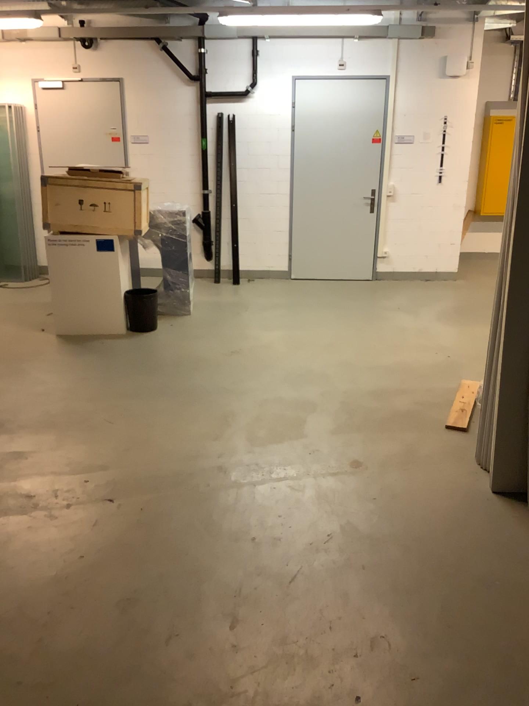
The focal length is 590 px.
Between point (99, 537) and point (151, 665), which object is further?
point (99, 537)

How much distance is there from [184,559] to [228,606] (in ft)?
1.05

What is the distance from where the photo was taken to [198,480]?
2982mm

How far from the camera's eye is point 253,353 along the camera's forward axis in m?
4.77

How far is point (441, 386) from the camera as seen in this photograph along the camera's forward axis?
4160 mm

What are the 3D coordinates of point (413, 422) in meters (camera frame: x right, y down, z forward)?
(0.91, 0.47, 3.59)

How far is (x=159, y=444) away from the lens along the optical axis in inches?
131

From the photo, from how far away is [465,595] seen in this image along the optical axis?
2215 mm

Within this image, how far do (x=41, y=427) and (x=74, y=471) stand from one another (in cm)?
60

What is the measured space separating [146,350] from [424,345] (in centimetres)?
233

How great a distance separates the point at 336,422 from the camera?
3.60m

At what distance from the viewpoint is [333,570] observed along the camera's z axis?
234 centimetres

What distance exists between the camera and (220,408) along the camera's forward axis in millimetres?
3781

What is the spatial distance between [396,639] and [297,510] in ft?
2.68

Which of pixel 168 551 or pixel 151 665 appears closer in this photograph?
pixel 151 665

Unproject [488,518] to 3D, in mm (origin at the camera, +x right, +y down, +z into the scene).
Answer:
(1017, 785, 2674)

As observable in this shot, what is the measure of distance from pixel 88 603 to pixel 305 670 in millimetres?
837

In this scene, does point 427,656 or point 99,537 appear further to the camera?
point 99,537

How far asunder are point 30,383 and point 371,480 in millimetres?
2521

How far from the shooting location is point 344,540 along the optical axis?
8.27 ft

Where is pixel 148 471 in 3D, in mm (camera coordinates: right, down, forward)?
(-593, 653, 3051)
